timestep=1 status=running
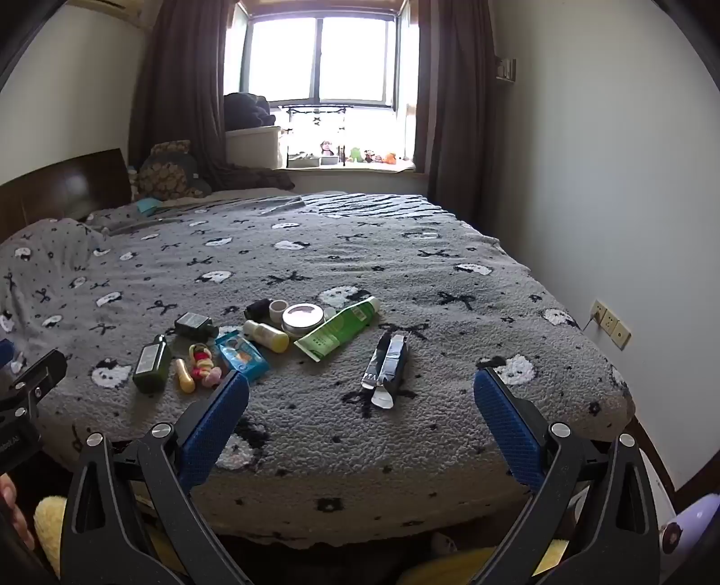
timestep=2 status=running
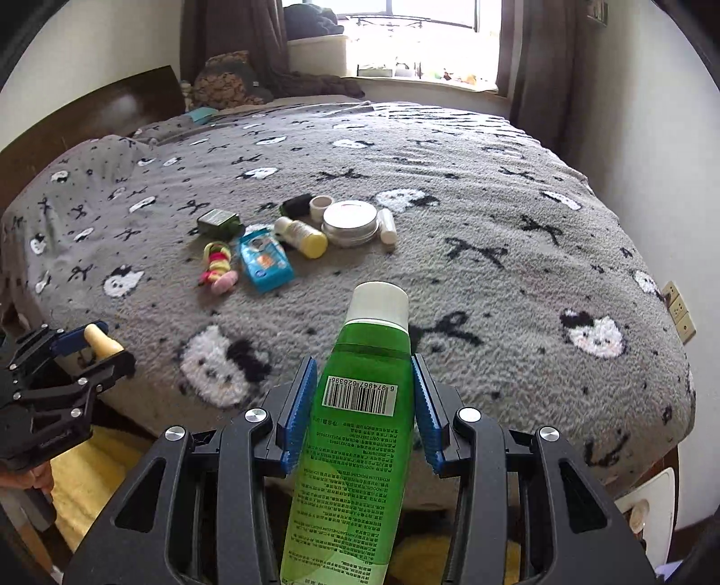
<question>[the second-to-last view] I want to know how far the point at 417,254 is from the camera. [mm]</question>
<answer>706</answer>
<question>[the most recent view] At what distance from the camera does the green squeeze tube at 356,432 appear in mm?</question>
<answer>86</answer>
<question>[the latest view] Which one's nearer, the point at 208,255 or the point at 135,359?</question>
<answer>point at 135,359</answer>
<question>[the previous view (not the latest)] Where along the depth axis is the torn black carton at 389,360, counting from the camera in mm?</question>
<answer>339</answer>
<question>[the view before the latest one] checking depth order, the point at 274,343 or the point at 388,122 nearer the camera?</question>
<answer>point at 274,343</answer>
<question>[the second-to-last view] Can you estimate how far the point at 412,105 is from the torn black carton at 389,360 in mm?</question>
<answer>1983</answer>
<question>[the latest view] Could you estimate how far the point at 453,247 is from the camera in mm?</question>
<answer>312</answer>
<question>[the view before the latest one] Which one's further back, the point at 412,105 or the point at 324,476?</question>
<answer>point at 412,105</answer>
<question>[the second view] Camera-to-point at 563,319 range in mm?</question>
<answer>234</answer>
